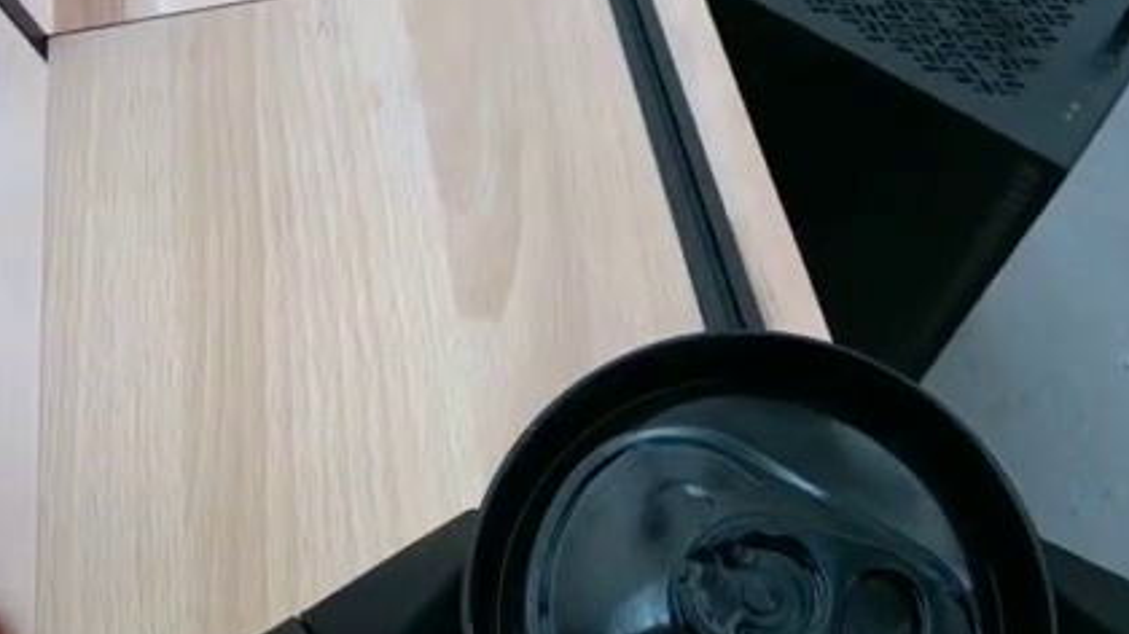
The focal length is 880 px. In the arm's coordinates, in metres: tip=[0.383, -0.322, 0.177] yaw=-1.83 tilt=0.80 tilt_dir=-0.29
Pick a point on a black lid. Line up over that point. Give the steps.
Black lid: pixel (759, 629)
Where the gripper would land: (731, 549)
Gap right in the picture ≈ -0.003 m
Gap up in the picture ≈ -0.016 m
Picture right, in the arm's axes = (cos(yaw), sin(yaw)) = (cos(-1.83), sin(-1.83)) = (-0.256, -0.967)
Picture up, in the arm's axes = (-sin(yaw), cos(yaw)) = (0.967, -0.256)
Move = gap right × picture right + gap up × picture up = -0.003 × (-0.256, -0.967) + (-0.016) × (0.967, -0.256) = (-0.015, 0.007) m
Goal = tip + move = (0.383, -0.322) + (-0.015, 0.007) = (0.368, -0.315) m
Distance to move = √((-0.015)² + 0.007²) = 0.017 m
Lined up before moving (within 0.02 m)? 0.017 < 0.02, so yes
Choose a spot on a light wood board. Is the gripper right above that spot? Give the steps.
Light wood board: pixel (364, 245)
Where the gripper would land: (731, 549)
Gap right in the picture ≈ -0.095 m
Gap up in the picture ≈ 0.129 m
Picture right, in the arm's axes = (cos(yaw), sin(yaw)) = (cos(-1.83), sin(-1.83)) = (-0.256, -0.967)
Picture up, in the arm's axes = (-sin(yaw), cos(yaw)) = (0.967, -0.256)
Move = gap right × picture right + gap up × picture up = -0.095 × (-0.256, -0.967) + 0.129 × (0.967, -0.256) = (0.149, 0.059) m
Goal = tip + move = (0.383, -0.322) + (0.149, 0.059) = (0.532, -0.263) m
Distance to move = √(0.149² + 0.059²) = 0.160 m
Lined up (within 0.02 m)? 0.160 ≥ 0.02, so no
